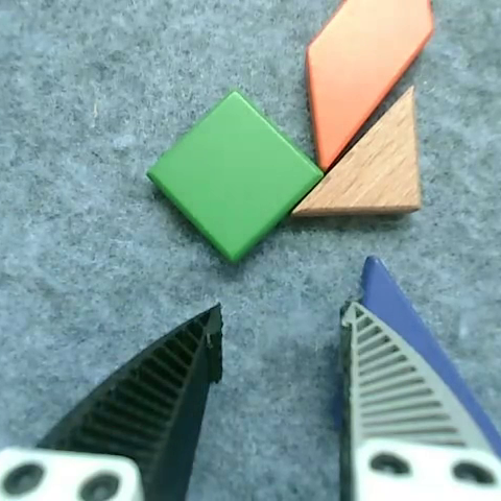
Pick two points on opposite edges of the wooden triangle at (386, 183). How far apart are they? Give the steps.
Physical span ≈ 2.4 cm
Opposite edges: (351, 149), (414, 210)
Apparent span = √((414 - 351)² + (210 - 149)²) = 88 px
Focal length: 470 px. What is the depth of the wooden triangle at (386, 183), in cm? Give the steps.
Distance from the camera = focal length × physical span / apparent span = 470 × 2.4 / 88 = 12.8 cm
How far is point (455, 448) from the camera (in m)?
0.076
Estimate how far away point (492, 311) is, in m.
0.131
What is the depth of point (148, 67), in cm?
14.1
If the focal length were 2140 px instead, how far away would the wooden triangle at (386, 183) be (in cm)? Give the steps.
Distance from the camera = focal length × physical span / apparent span = 2140 × 2.4 / 88 = 58.4 cm
